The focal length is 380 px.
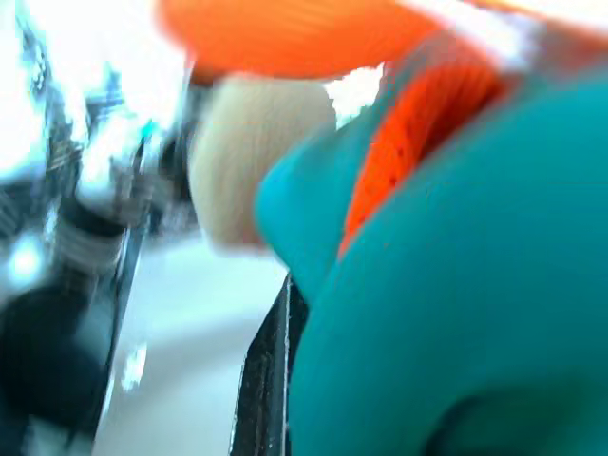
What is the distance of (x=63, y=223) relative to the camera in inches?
11.98

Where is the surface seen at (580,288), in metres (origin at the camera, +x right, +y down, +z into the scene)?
(0.033, 0.007, 0.043)

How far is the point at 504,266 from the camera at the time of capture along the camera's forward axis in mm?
45

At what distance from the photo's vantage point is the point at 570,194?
42 millimetres

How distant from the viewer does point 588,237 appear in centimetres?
4.2

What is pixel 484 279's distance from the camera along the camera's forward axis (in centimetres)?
4.6

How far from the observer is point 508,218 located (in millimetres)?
44

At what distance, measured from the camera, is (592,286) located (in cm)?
4.2

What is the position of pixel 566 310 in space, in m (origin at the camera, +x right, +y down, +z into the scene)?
(0.032, 0.010, 0.044)

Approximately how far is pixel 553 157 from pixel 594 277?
0.014 meters

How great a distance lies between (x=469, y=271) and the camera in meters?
0.047

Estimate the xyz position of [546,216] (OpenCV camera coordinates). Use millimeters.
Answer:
(29, -1, 43)

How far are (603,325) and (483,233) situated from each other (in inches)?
0.66

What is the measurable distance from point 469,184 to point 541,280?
0.014 metres

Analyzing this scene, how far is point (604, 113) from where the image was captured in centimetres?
4.2

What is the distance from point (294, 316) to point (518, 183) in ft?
0.134
